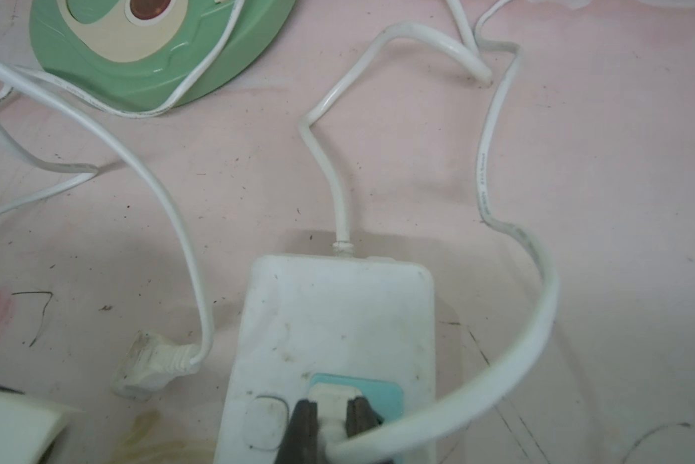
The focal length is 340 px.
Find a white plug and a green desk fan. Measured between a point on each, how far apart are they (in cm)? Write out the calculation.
White plug: pixel (155, 360), depth ≈ 14.6 cm
Green desk fan: pixel (128, 11), depth ≈ 21.8 cm
Offset in the image plane ≈ 19.3 cm
Depth offset = 21.8 − 14.6 = 7.2 cm
Distance = √(offset in the image plane² + depth offset²) = √(19.3² + 7.2²) = 20.6 cm
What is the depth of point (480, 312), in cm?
15.2
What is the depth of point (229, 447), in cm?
12.1
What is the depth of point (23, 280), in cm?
19.0
